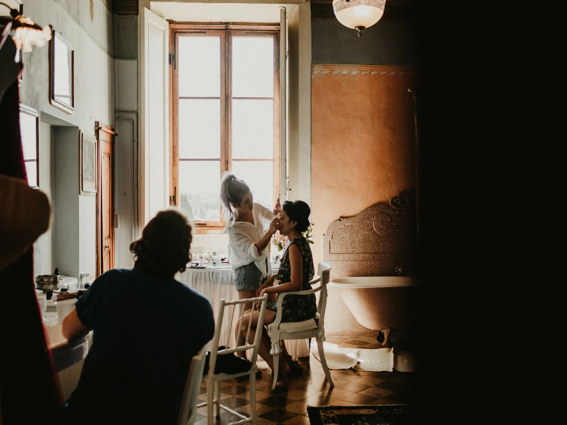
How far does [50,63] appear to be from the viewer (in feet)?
12.1

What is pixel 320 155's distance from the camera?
18.0 feet

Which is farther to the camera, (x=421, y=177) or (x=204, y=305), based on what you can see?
(x=204, y=305)

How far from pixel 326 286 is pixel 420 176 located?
3.39 m

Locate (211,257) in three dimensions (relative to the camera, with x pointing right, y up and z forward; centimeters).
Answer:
(-72, -45, 481)

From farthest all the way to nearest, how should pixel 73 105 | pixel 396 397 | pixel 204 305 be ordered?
1. pixel 73 105
2. pixel 396 397
3. pixel 204 305

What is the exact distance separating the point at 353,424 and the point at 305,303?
3.12ft

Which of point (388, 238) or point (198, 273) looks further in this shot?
point (388, 238)

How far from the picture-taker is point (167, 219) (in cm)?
182

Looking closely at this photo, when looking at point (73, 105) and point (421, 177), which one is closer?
point (421, 177)

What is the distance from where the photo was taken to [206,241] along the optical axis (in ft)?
19.5

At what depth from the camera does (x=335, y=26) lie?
549cm

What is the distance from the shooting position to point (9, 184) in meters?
0.87

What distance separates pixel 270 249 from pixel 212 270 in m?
1.05

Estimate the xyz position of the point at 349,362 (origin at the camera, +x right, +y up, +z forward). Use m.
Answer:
(0.57, -1.29, 4.17)

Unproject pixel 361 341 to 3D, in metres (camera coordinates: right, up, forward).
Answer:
(0.81, -1.34, 5.06)

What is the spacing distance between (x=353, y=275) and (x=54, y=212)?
10.3 feet

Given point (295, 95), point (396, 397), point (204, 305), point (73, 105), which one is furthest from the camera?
point (295, 95)

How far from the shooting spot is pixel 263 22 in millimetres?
6016

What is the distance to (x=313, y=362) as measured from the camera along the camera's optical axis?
4310 mm

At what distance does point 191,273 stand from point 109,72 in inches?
96.8

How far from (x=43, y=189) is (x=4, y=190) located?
3.26 m

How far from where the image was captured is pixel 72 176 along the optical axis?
4.13m
